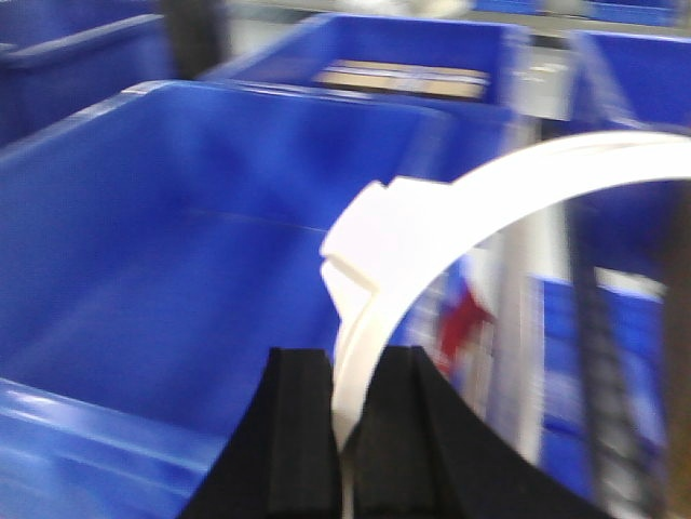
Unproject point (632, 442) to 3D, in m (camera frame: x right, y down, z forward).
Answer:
(0.203, 0.143, 0.376)

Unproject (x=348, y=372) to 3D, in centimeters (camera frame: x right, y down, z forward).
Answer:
(0.1, 2.6, 10.3)

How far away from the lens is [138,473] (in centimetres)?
21.4

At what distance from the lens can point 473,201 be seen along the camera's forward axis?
10.4cm

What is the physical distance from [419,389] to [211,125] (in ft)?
1.809

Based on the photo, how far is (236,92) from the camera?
22.90 inches

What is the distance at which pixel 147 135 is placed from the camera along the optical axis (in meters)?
0.557

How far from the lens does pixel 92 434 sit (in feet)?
0.668

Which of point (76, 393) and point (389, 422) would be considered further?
point (76, 393)

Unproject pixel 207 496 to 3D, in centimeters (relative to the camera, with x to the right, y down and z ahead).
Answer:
(-1.8, 3.4, 7.1)

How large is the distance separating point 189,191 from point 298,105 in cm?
17.7

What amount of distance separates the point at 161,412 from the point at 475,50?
2.705 feet

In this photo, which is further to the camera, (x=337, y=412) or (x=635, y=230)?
(x=635, y=230)

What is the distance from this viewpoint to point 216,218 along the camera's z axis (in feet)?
2.081

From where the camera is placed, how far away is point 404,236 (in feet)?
0.350

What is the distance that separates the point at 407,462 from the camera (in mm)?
86

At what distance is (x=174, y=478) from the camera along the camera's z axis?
20.5 centimetres

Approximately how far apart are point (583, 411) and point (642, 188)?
9.96 inches

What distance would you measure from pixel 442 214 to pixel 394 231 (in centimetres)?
1.0

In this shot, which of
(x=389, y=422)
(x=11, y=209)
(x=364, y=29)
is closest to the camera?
(x=389, y=422)

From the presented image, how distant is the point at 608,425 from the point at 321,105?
1.297 feet

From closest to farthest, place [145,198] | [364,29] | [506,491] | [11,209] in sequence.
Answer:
[506,491], [11,209], [145,198], [364,29]

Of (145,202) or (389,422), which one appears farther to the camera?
(145,202)
